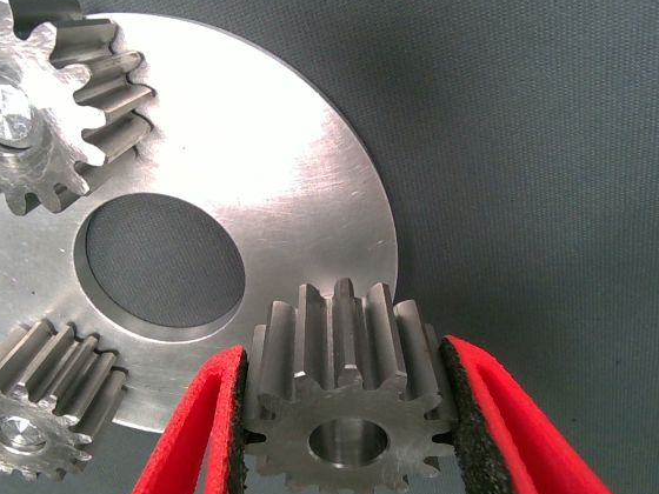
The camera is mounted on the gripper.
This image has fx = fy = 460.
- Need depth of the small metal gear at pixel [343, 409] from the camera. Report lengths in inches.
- Roughly 3.2 inches from the viewpoint.
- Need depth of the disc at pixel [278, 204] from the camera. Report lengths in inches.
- Roughly 4.7 inches from the viewpoint.
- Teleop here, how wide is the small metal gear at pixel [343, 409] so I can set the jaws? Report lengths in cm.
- About 3.8 centimeters.
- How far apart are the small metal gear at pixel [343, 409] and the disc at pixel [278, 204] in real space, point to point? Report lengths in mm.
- 58 millimeters or so.
